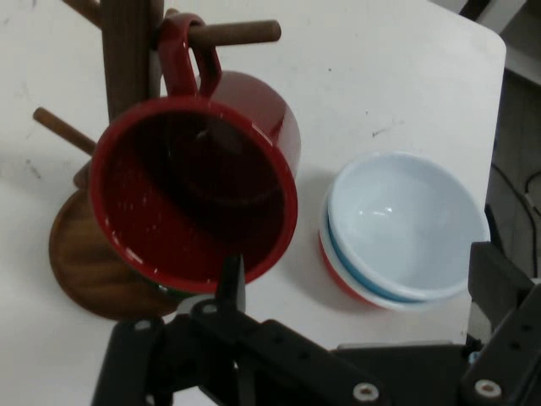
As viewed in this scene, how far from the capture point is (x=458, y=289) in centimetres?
40.4

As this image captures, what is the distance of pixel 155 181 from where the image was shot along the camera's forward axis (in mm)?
294

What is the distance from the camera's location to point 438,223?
469mm

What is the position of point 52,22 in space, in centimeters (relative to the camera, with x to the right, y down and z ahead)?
(-23.1, -19.1, 54.6)

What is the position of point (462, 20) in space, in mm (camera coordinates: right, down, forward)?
(266, -252, 716)

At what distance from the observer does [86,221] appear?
1.465ft

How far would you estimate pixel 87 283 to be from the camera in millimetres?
424

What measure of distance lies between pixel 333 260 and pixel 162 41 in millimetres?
254

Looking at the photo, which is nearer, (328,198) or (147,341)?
(147,341)

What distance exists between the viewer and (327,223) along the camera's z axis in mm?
436

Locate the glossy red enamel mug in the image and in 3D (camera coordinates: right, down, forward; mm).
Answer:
[199, 185], at (-45, -10, 318)

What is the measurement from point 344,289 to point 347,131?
193 millimetres

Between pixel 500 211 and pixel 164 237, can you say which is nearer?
pixel 164 237

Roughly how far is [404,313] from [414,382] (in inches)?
16.34

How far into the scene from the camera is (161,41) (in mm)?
226

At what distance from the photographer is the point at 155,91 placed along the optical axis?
257mm

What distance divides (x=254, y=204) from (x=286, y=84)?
12.05 inches

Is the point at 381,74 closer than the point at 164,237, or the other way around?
the point at 164,237
